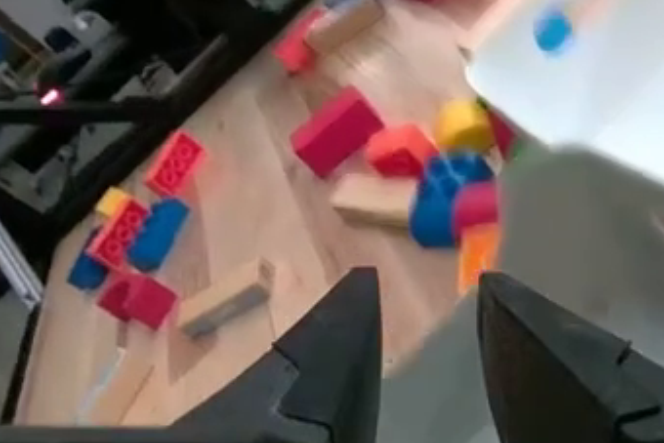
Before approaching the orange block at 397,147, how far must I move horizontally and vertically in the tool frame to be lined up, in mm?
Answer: right: 5mm, then down: 53mm
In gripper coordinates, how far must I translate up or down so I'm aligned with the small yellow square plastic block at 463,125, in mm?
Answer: down: 35mm
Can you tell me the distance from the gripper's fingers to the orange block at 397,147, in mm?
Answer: approx. 262mm
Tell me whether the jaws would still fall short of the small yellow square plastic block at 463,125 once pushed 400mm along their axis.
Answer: no
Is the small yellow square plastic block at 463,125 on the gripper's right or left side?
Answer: right
